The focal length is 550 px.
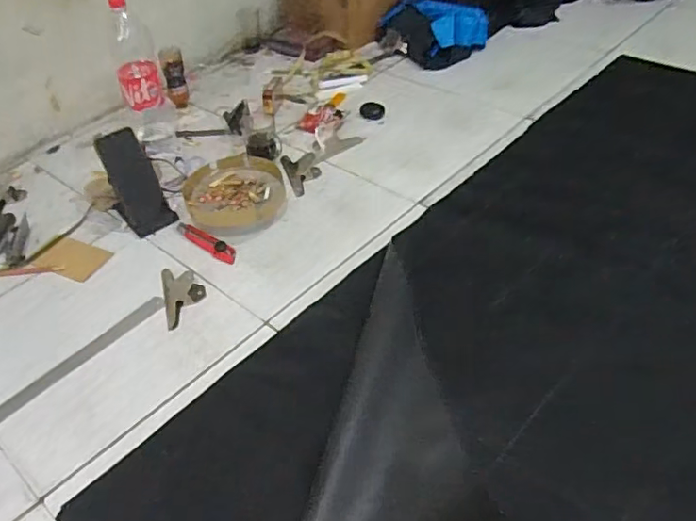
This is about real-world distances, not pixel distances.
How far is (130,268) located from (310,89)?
72.0cm

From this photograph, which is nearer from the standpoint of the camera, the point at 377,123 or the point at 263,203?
the point at 263,203

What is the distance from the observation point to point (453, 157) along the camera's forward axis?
119.2 centimetres

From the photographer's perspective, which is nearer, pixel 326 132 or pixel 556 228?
pixel 556 228

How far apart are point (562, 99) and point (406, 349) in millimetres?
796

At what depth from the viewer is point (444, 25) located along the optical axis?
1.52 metres

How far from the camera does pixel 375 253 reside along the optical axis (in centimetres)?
91.6

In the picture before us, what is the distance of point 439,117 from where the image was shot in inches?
50.73

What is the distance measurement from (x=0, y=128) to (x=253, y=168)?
613mm

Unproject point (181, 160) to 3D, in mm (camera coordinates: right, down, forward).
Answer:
(-363, -211, 1193)

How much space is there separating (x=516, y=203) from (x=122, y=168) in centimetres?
69.3

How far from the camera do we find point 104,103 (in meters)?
1.38

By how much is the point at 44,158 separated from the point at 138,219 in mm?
400

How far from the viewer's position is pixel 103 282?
0.90 metres

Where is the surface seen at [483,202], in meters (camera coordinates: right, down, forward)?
(0.232, -0.096, 1.018)

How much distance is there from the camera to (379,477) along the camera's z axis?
0.63 metres

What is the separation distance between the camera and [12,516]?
59.9 cm

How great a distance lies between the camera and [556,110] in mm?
1264

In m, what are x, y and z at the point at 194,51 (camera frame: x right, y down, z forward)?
(-0.440, -0.583, 1.606)

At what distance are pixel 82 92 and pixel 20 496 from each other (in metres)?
1.02

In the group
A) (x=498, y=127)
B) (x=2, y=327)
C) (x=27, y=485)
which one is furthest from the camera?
(x=498, y=127)

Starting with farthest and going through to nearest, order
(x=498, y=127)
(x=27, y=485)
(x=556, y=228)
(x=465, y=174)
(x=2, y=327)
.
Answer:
(x=498, y=127)
(x=465, y=174)
(x=556, y=228)
(x=2, y=327)
(x=27, y=485)

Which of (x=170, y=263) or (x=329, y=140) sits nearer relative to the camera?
(x=170, y=263)
